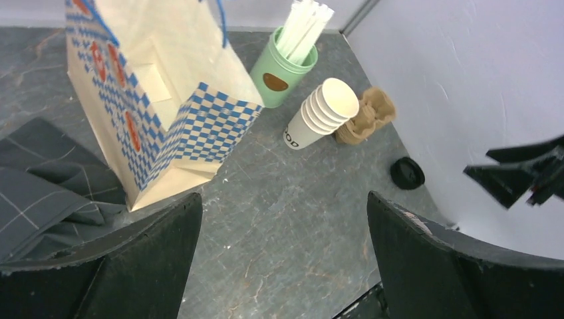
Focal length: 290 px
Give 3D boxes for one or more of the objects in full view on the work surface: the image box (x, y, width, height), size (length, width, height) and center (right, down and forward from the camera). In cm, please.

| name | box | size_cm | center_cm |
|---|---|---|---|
| stacked white paper cups | [283, 78, 76, 72] | [8.3, 7.8, 18.5] | [6.9, -8.2, 61.4] |

